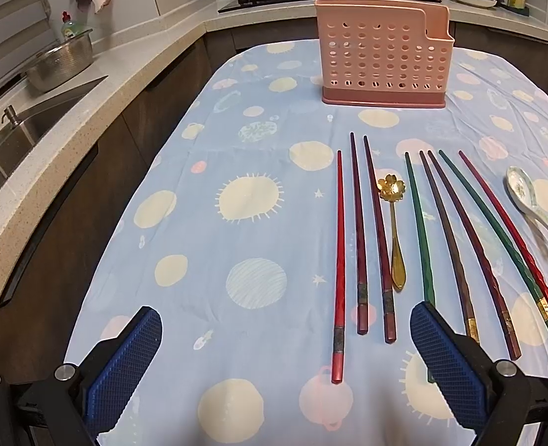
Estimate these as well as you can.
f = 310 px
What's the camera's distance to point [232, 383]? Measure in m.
roughly 0.189 metres

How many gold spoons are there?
One

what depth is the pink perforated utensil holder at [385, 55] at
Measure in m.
roughly 0.333 metres

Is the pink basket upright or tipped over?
Upright

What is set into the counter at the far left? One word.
Sink

